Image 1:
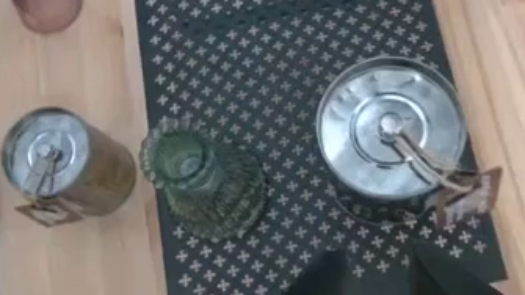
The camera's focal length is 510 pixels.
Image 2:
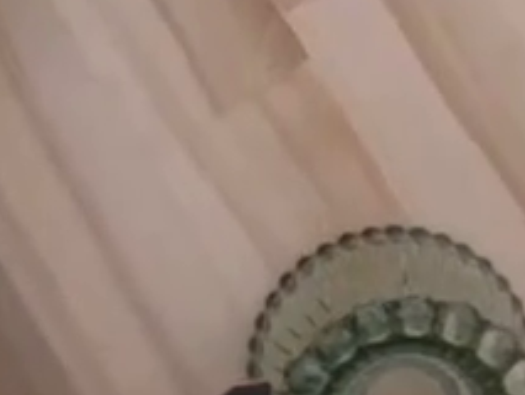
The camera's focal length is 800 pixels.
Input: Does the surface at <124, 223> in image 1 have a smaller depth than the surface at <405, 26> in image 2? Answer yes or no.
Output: No.
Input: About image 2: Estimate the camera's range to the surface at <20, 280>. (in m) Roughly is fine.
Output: Around 0.20 m.
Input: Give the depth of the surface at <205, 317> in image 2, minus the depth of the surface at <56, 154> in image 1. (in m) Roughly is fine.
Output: -0.24 m.
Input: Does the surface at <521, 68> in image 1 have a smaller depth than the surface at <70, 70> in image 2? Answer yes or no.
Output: No.
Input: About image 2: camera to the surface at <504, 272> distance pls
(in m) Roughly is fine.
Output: Around 0.19 m.
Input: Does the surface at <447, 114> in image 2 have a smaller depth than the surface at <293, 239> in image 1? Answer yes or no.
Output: Yes.
